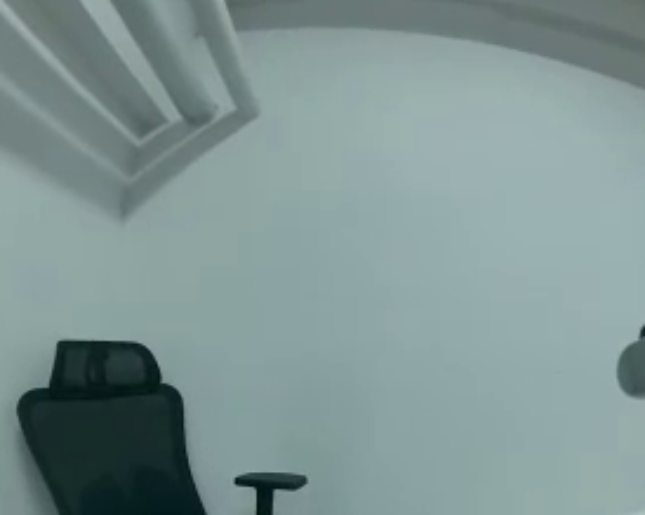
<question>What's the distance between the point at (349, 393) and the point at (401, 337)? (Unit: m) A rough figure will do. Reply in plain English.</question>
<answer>0.3 m or so.</answer>
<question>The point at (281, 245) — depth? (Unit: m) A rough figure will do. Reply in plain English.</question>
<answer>I'd estimate 1.3 m.</answer>
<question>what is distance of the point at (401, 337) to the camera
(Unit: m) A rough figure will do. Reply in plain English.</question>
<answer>Estimated at 1.2 m.</answer>
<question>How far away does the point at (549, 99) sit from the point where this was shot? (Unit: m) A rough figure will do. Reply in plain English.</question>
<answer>Somewhere near 1.4 m.</answer>
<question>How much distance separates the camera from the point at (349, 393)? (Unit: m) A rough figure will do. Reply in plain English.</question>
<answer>1.1 m from the camera.</answer>
